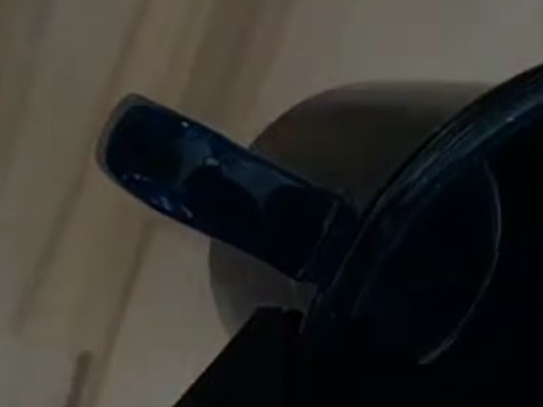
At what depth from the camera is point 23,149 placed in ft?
0.753

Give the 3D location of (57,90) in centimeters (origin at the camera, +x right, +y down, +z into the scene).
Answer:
(-7.5, -3.9, 22.9)

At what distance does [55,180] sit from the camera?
22.9 cm

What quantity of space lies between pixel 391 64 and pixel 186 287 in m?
0.102

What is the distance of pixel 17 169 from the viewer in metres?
0.229

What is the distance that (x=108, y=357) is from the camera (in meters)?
0.226

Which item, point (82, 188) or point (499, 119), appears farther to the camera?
point (82, 188)

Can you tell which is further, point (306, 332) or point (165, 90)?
point (165, 90)

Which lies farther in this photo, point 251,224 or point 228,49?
point 228,49

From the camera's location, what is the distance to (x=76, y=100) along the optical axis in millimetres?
229

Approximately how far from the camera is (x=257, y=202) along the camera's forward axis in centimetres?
9.9

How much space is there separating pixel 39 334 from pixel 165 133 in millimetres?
158

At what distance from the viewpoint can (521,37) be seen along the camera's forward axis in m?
0.221

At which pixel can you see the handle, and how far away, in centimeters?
(204,196), 9.9 centimeters

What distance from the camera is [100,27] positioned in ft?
0.752

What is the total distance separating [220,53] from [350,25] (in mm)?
45

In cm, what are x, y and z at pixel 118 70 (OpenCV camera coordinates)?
(-5.3, -4.6, 22.8)

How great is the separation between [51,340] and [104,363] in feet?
0.067
